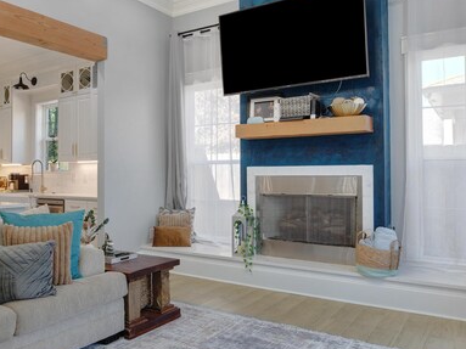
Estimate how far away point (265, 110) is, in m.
4.438
